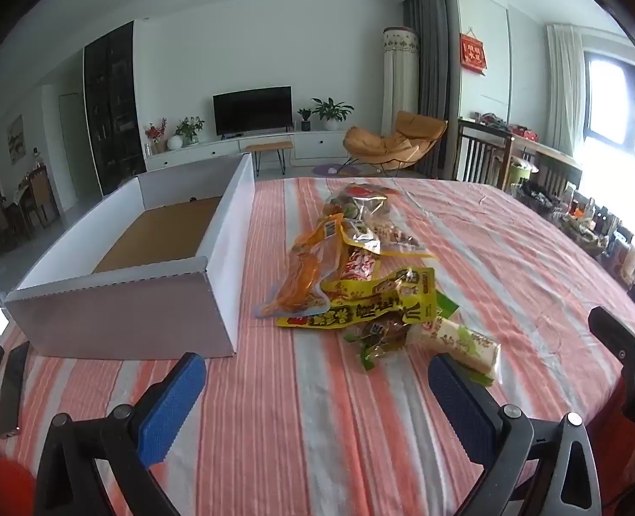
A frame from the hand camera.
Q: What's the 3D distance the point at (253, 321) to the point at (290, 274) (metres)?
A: Around 0.082 meters.
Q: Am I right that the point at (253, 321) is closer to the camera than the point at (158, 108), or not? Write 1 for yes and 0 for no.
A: 1
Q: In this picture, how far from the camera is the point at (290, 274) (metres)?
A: 0.343 meters from the camera.
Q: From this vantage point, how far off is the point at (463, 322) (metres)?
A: About 0.272 meters.
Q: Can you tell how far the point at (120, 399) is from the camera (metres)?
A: The camera is 0.178 meters from the point at (120, 399).
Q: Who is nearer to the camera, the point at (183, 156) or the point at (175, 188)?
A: Going with the point at (175, 188).
